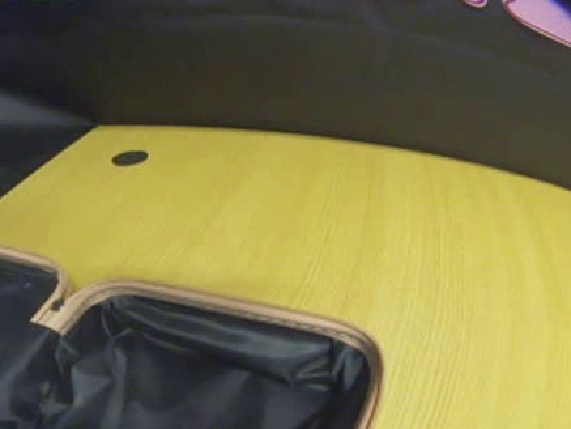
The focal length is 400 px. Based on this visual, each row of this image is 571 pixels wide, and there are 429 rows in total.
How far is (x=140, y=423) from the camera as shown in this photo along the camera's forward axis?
23.4 centimetres

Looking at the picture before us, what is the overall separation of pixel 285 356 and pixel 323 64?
406mm

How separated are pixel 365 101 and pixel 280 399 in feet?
1.44

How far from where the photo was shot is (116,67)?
0.52 meters

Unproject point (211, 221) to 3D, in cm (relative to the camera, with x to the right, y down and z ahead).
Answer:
(-8.7, 1.1, 44.7)

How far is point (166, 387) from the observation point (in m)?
0.26

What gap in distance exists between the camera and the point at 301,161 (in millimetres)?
547

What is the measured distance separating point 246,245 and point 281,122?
0.27 meters

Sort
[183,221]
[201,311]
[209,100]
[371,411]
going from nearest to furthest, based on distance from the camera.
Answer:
1. [371,411]
2. [201,311]
3. [183,221]
4. [209,100]

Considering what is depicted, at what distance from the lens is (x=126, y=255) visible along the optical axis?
41.0 cm

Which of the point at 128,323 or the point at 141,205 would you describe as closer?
the point at 128,323

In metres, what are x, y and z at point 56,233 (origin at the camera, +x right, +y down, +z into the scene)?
(-0.287, 0.022, 0.440)

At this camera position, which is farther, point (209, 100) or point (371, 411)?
point (209, 100)

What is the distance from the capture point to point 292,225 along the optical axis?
44.4 cm

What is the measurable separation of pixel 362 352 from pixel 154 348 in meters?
0.17

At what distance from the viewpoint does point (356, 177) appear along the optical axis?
531mm

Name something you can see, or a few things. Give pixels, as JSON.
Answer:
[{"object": "table", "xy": [420, 264]}]

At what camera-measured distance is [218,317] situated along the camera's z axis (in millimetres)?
274
